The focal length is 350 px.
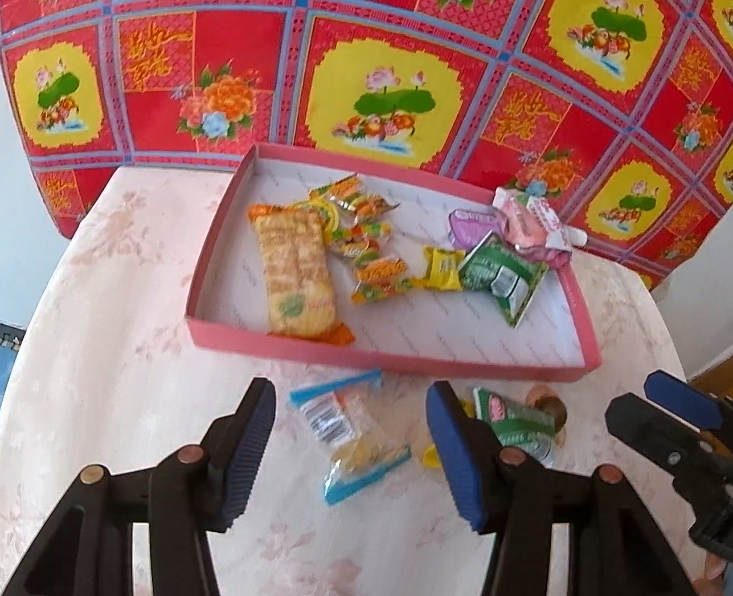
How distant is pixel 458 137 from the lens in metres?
0.258

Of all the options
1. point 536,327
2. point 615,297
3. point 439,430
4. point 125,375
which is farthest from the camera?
point 615,297

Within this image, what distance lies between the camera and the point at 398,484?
16.8cm

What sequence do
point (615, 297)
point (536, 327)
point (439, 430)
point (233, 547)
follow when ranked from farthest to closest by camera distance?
point (615, 297), point (536, 327), point (233, 547), point (439, 430)

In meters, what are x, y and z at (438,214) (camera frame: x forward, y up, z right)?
(0.306, 0.075, 0.066)

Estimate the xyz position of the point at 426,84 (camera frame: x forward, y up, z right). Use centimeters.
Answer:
(21.9, 15.7, 4.6)

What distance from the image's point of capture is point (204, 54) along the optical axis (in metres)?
0.184

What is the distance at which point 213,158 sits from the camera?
264 mm

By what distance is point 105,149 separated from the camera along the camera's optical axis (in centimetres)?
23.1

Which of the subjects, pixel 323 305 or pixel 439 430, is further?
pixel 323 305

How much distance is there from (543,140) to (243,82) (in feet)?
0.818

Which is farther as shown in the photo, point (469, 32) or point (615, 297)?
point (615, 297)

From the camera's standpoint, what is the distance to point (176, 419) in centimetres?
15.6

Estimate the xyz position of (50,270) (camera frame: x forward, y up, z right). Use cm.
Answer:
(36.5, 4.2, -47.7)

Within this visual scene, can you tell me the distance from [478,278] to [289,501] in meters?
0.188

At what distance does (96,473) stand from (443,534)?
0.170m

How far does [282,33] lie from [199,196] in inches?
5.59

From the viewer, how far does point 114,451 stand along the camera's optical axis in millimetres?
134

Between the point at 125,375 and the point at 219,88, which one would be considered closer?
the point at 125,375

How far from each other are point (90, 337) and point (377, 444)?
0.583ft

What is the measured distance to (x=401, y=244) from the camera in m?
0.269

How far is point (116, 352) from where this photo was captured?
163mm

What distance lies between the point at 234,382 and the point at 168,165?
0.700 feet
